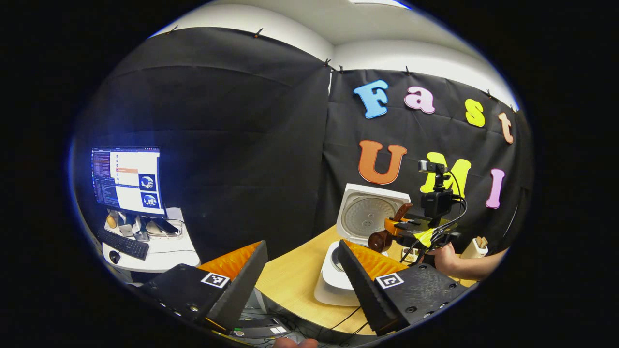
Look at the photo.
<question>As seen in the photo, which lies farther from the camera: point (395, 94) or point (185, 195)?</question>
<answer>point (395, 94)</answer>
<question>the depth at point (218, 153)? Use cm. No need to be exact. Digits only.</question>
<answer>64</answer>
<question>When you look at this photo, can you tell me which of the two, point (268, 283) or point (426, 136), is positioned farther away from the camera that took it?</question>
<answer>point (426, 136)</answer>
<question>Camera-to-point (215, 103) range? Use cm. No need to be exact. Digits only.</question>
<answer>55</answer>
